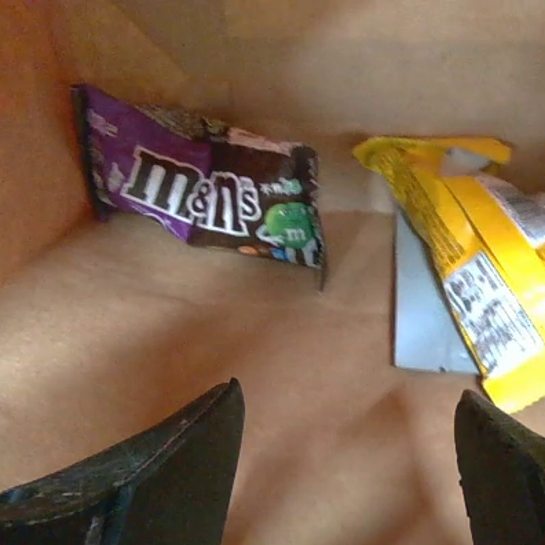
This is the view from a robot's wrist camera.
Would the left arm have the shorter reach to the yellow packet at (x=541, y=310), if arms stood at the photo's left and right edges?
no

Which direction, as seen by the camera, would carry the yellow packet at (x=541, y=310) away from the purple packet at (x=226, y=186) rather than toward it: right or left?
right

